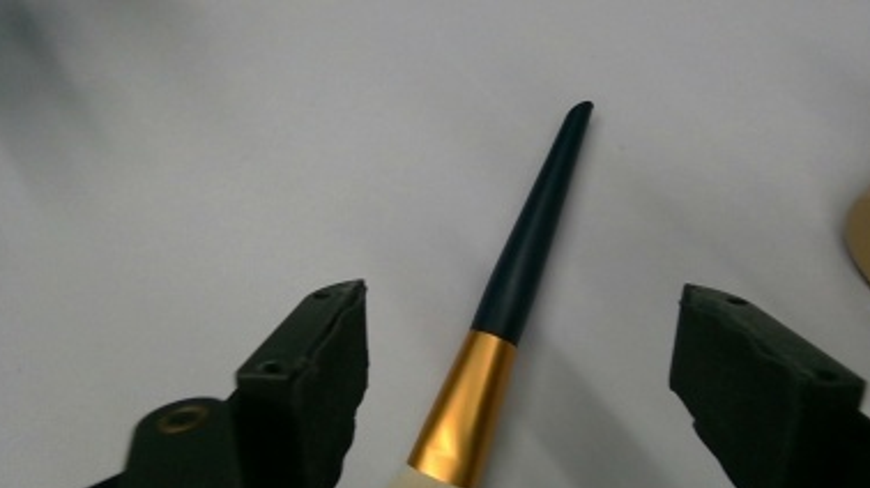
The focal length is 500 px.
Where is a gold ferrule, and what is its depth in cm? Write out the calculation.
Pixel: (449, 454)
Edges: (439, 480), (500, 338)
Apparent span = √((500 - 439)² + (480 - 338)²) = 155 px
Real span ≈ 4.6 cm
Distance from the camera = focal length · real span / apparent span = 500 · 4.6 / 155 = 14.8 cm
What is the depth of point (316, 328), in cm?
7.7
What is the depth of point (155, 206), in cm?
21.2
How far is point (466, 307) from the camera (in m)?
0.18
